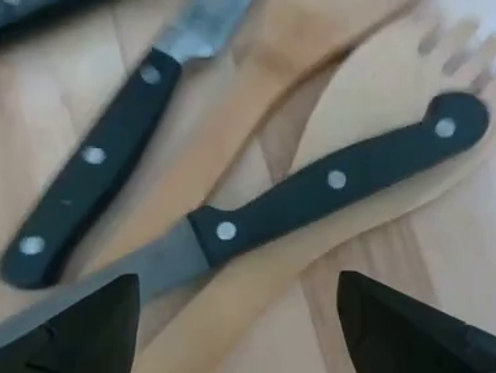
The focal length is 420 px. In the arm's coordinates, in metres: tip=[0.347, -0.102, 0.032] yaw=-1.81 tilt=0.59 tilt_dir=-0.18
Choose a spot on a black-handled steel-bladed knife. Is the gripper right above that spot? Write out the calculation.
Black-handled steel-bladed knife: at (213, 234)
Spot straight below the gripper: (239, 302)
Gap right in the image ≈ -0.010 m
Gap up in the image ≈ 0.022 m
Image right, in the arm's axes = (cos(yaw), sin(yaw)) = (cos(-1.81), sin(-1.81)) = (-0.237, -0.972)
Image up, in the arm's axes = (-sin(yaw), cos(yaw)) = (0.972, -0.237)
Move = gap right * image right + gap up * image up = -0.010 * (-0.237, -0.972) + 0.022 * (0.972, -0.237) = (0.024, 0.005) m
Goal = tip + move = (0.347, -0.102) + (0.024, 0.005) = (0.371, -0.097) m
Distance to move = sqrt(0.024^2 + 0.005^2) = 0.025 m
Lined up (within 0.02 m)? 0.025 >= 0.02, so no
